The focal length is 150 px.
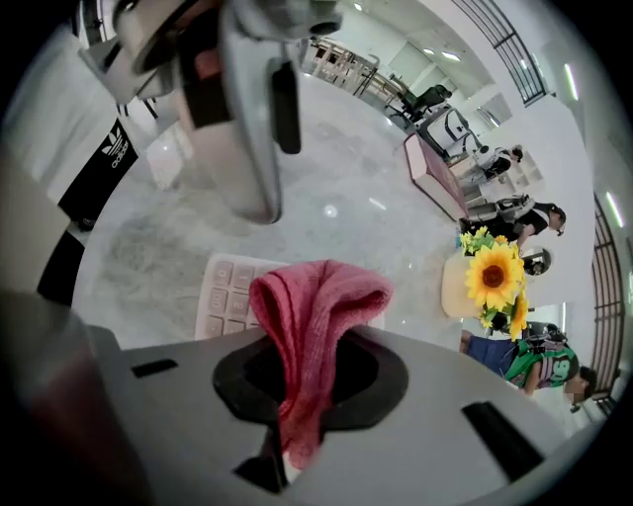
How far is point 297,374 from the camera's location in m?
0.067

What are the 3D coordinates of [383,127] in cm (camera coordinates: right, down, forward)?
(17.4, -30.3, 30.4)

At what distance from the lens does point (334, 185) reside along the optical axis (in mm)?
190

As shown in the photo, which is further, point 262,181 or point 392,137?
point 392,137

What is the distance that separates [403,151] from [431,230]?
0.689 feet

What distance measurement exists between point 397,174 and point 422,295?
232 mm

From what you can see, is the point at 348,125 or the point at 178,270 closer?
the point at 178,270

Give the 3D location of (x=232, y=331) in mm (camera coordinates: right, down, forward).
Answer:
(-63, 65, 98)

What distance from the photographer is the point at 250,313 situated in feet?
0.343

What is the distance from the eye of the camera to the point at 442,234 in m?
0.287

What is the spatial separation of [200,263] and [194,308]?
1.58 inches

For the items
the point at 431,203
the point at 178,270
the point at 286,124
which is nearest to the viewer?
the point at 178,270

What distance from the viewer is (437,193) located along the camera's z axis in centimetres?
27.8

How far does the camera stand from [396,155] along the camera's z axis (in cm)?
28.4

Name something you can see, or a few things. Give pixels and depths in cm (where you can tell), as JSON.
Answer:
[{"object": "white calculator", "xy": [226, 294], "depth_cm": 10.4}, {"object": "red cloth", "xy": [315, 295]}]

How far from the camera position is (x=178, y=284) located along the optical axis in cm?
10.2

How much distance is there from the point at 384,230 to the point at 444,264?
196 millimetres

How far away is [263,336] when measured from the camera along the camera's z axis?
0.253ft
